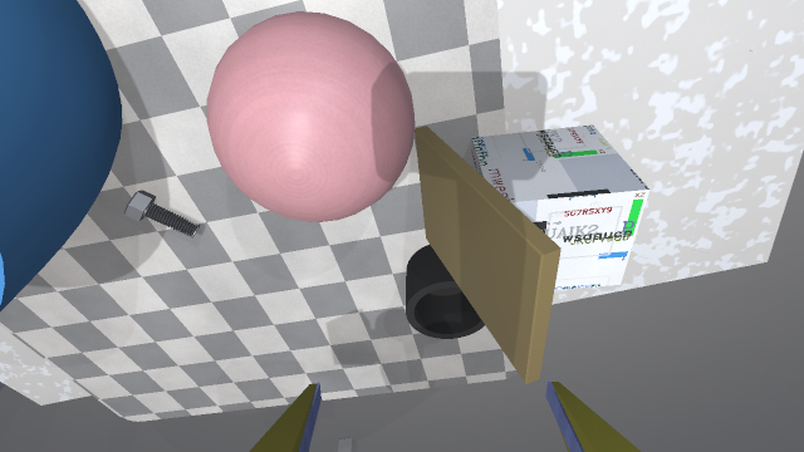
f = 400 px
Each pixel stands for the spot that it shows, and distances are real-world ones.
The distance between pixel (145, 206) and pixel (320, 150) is 12.6 cm.
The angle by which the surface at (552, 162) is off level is 90°.
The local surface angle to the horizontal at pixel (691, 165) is 0°.
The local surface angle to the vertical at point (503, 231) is 20°.
